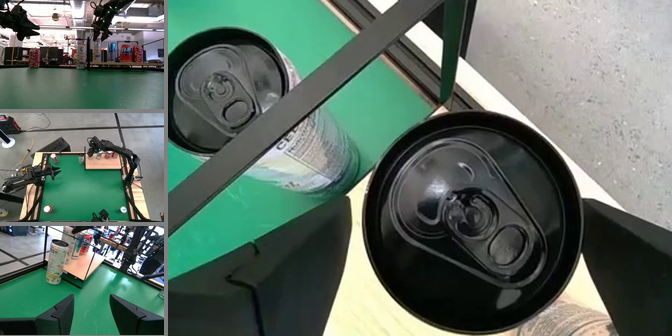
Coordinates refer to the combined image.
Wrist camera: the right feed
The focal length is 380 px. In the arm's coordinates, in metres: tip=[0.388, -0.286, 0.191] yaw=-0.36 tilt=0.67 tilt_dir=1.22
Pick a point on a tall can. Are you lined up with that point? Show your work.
Tall can: at (474, 223)
Going straight down, the gripper lands at: (466, 214)
Error right in the image ≈ 0.000 m
Error up in the image ≈ -0.004 m
Image right, in the arm's axes = (cos(yaw), sin(yaw)) = (cos(-0.36), sin(-0.36)) = (0.936, -0.352)
Image up, in the arm's axes = (-sin(yaw), cos(yaw)) = (0.352, 0.936)
Move = error right × image right + error up × image up = 0.000 × (0.936, -0.352) + (-0.004) × (0.352, 0.936) = (-0.001, -0.004) m
Target = tip + move = (0.388, -0.286) + (-0.001, -0.004) = (0.387, -0.290) m
Distance to move = √((-0.001)² + (-0.004)²) = 0.004 m
Lined up (within 0.02 m)? 0.004 < 0.02, so yes
